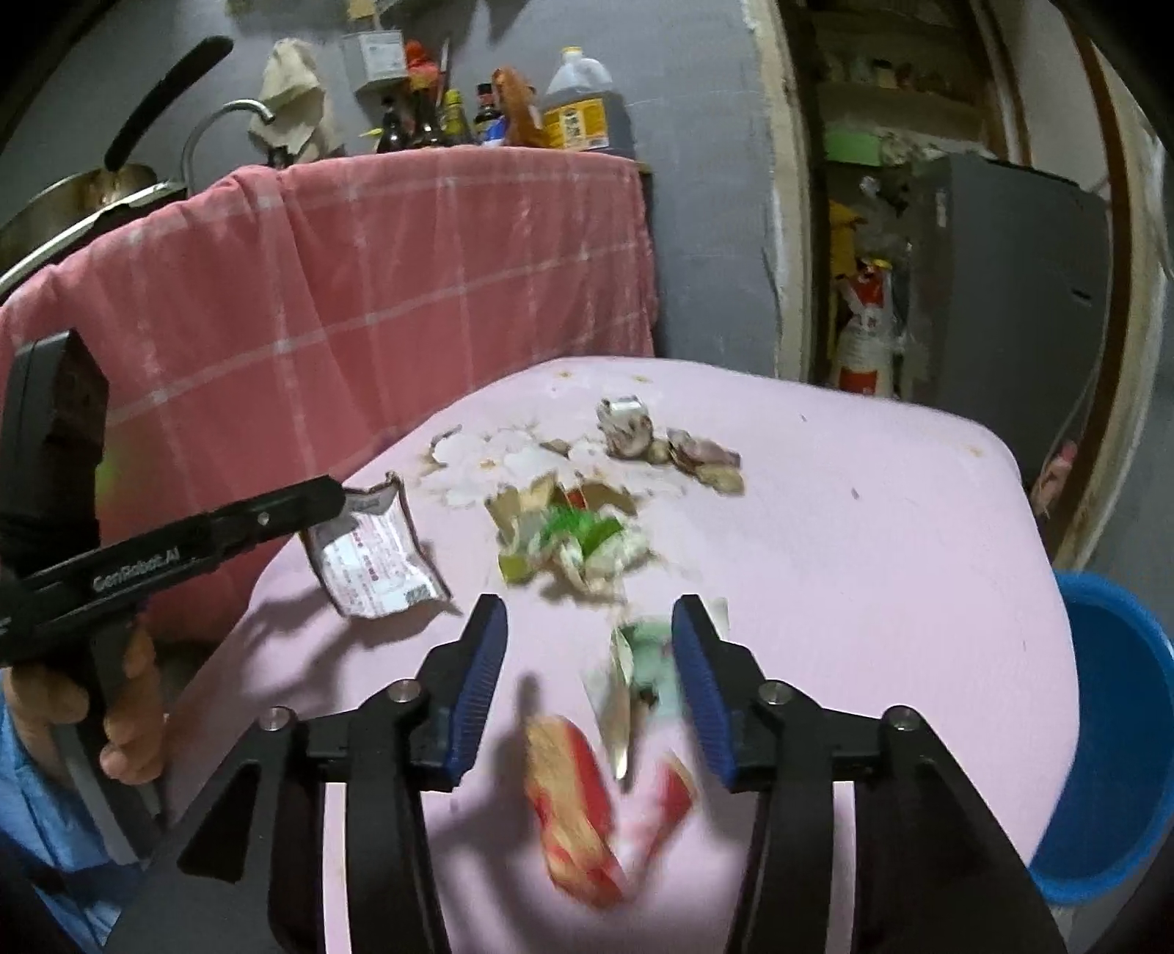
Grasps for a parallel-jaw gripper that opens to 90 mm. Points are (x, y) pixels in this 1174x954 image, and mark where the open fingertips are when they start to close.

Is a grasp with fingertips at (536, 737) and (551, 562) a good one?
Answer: No

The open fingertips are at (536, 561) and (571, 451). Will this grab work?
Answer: No

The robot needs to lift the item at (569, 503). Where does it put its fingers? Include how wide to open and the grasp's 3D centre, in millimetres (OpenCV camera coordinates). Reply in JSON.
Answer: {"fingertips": [[528, 610], [602, 478]], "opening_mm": 82, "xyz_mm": [-5, 20, 194]}

